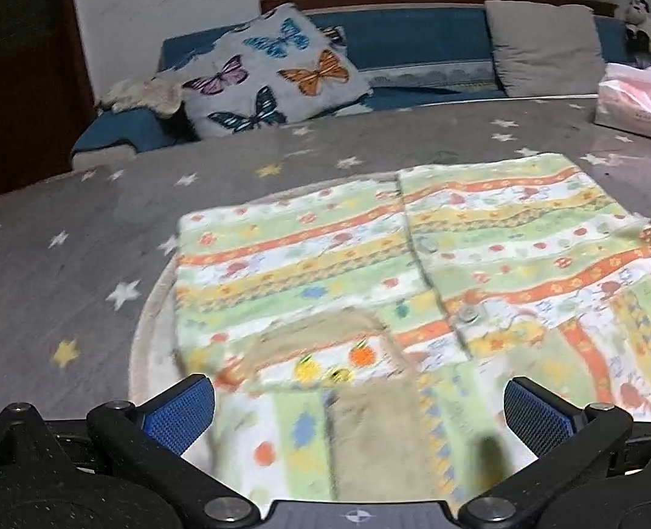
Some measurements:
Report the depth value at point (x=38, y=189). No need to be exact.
48 centimetres.
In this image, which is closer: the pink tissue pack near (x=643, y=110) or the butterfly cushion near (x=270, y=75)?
The pink tissue pack.
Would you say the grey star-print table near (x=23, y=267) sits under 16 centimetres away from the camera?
No.
